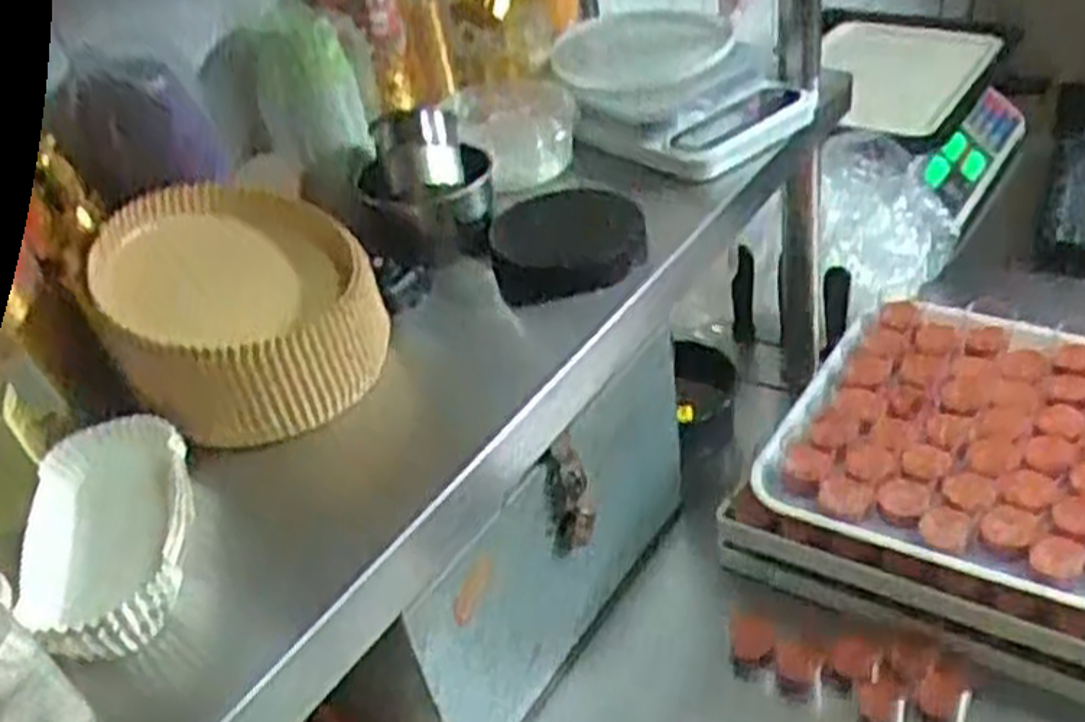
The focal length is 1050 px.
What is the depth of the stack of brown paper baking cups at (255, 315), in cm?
62.3
